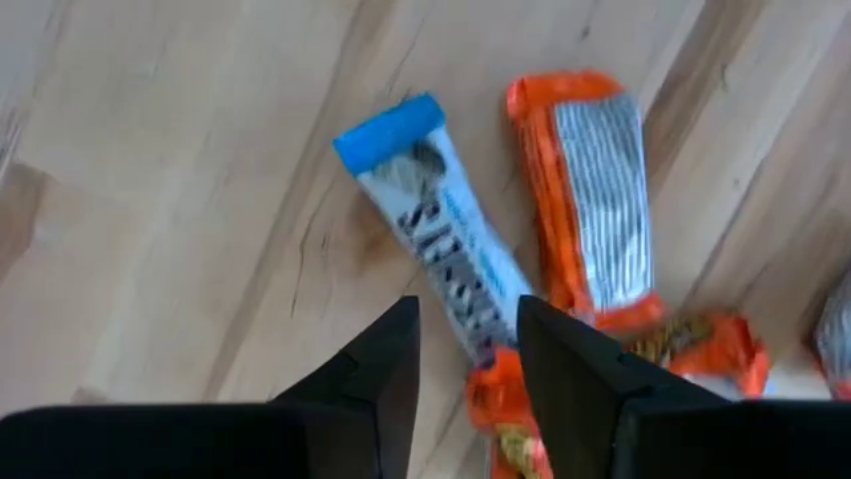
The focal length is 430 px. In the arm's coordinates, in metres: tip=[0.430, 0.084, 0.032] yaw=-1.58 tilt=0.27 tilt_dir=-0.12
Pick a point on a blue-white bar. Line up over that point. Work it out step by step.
Blue-white bar: pixel (432, 225)
Where the gripper would land: (466, 292)
Error right in the picture ≈ -0.010 m
Error up in the picture ≈ 0.021 m
Picture right, in the arm's axes = (cos(yaw), sin(yaw)) = (cos(-1.58), sin(-1.58)) = (-0.009, -1.000)
Picture up, in the arm's axes = (-sin(yaw), cos(yaw)) = (1.000, -0.009)
Move = error right × picture right + error up × picture up = -0.010 × (-0.009, -1.000) + 0.021 × (1.000, -0.009) = (0.021, 0.010) m
Goal = tip + move = (0.430, 0.084) + (0.021, 0.010) = (0.451, 0.094) m
Length of the move = √(0.021² + 0.010²) = 0.023 m
Already lined up (within 0.02 m)? 0.023 ≥ 0.02, so no
